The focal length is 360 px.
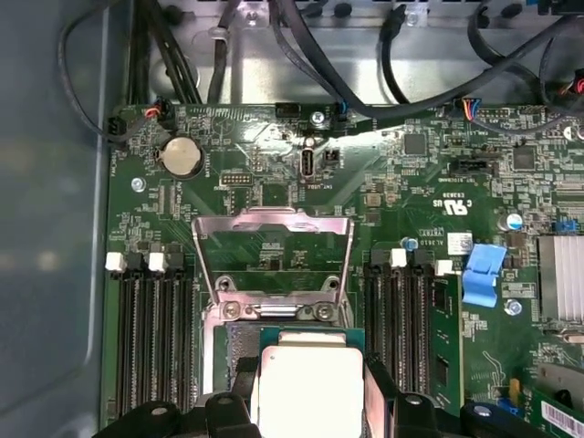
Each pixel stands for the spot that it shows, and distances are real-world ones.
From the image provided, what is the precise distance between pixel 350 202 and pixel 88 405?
0.541ft

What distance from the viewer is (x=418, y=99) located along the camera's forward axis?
20.7 cm

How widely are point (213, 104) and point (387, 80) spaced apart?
9.7 centimetres

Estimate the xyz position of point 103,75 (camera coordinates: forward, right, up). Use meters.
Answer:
(0.187, -0.097, 0.077)

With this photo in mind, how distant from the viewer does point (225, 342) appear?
7.15 inches

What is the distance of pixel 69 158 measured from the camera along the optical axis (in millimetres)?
161

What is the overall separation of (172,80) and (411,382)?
0.21 metres

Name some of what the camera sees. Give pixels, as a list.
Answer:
- cpu cover (272, 218)

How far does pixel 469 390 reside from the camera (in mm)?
182

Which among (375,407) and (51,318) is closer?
(375,407)

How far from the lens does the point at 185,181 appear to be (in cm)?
19.1

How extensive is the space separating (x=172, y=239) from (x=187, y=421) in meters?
0.10

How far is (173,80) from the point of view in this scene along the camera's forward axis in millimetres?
204

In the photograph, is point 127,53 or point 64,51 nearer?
point 64,51

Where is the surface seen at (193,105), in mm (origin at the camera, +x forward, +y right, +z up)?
(195, -52, 63)

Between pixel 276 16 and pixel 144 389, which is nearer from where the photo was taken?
pixel 276 16

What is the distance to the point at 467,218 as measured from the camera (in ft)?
0.62

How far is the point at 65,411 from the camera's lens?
6.24 inches
